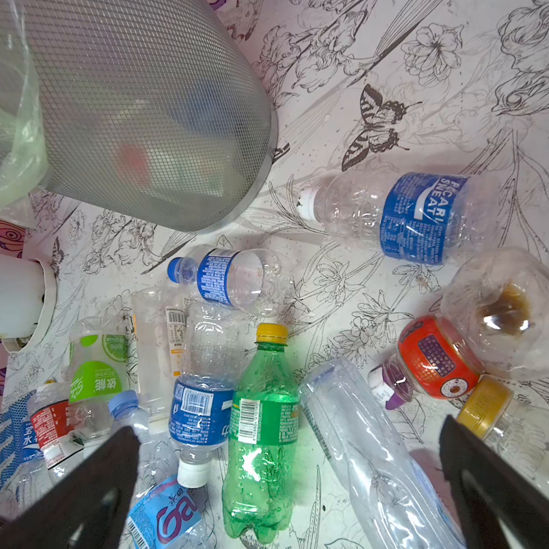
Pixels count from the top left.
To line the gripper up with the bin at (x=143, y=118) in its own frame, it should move 11.4 centimetres to the left and 7.8 centimetres up.
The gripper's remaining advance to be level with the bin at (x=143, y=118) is 19.8 centimetres.
